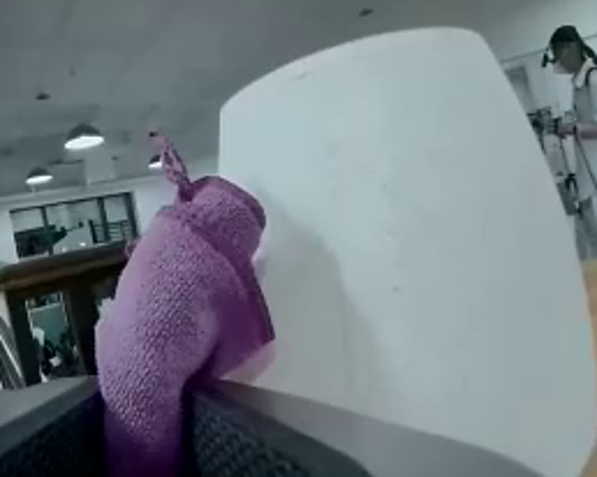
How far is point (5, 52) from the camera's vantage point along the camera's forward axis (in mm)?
2941

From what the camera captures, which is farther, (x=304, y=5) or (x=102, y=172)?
(x=102, y=172)

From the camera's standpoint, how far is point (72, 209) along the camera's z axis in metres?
6.23

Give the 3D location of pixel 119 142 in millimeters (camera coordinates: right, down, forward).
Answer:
(-3790, -2140, 6731)

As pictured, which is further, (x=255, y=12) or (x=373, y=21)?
(x=373, y=21)

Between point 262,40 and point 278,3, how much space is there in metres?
1.11

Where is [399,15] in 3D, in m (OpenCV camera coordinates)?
(1.909, -3.536, 5.488)

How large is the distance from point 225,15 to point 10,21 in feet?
9.55

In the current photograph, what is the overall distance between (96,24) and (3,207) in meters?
4.53

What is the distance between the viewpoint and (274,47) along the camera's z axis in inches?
233.70

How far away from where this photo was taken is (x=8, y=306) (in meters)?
0.53

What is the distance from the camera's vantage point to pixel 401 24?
5.48 meters

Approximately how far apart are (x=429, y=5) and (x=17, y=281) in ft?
21.29

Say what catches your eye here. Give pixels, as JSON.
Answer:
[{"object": "cloth", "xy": [167, 362]}, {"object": "lamp shade", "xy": [424, 246]}]

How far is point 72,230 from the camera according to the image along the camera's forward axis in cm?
620.2

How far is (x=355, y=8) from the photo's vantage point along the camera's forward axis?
529.4 cm

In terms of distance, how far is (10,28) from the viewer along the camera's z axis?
2.62 m
